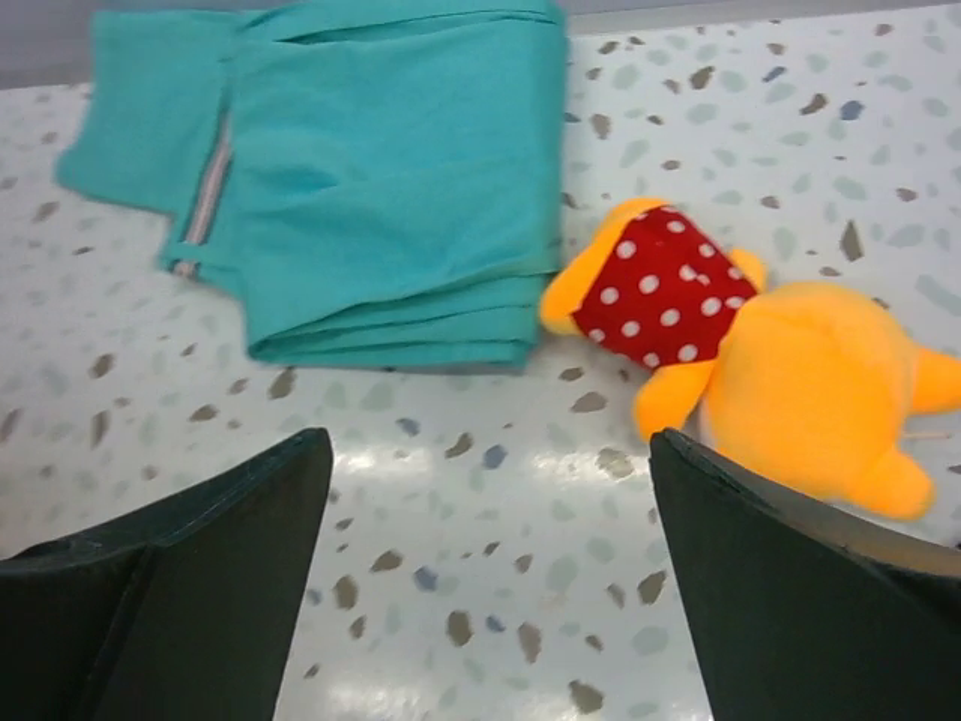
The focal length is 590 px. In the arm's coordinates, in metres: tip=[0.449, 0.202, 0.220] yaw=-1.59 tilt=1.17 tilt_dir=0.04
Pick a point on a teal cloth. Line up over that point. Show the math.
Teal cloth: at (385, 232)
Where the gripper would land: (542, 499)
Gap right in the picture ≈ -0.085 m
Gap up in the picture ≈ 0.152 m
Picture right, in the arm's axes = (cos(yaw), sin(yaw)) = (cos(-1.59), sin(-1.59)) = (-0.019, -1.000)
Picture up, in the arm's axes = (-sin(yaw), cos(yaw)) = (1.000, -0.019)
Move = gap right * picture right + gap up * picture up = -0.085 * (-0.019, -1.000) + 0.152 * (1.000, -0.019) = (0.154, 0.082) m
Target = tip + move = (0.449, 0.202) + (0.154, 0.082) = (0.603, 0.284) m
Distance to move = sqrt(0.154^2 + 0.082^2) = 0.174 m
Lined up before the move (within 0.02 m)? 0.174 >= 0.02, so no
